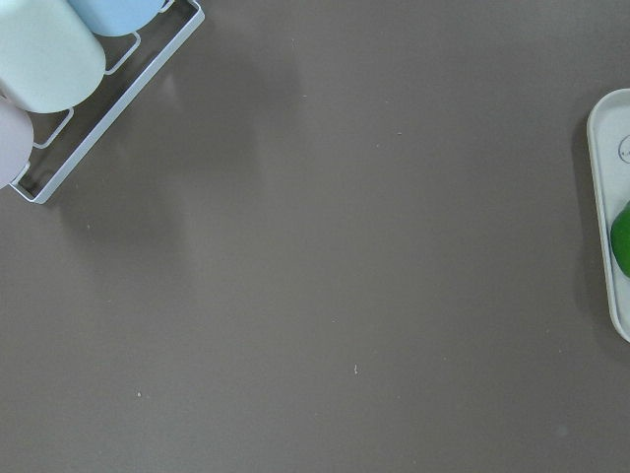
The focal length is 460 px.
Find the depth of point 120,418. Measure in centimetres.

Roughly 39.2 cm

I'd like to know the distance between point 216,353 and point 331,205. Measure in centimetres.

Roughly 16.1 cm

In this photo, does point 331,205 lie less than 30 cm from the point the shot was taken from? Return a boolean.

False

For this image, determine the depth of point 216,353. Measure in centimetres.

Roughly 39.3 cm

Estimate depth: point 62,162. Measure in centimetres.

Roughly 40.9 cm

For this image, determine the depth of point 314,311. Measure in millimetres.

Roughly 393 mm

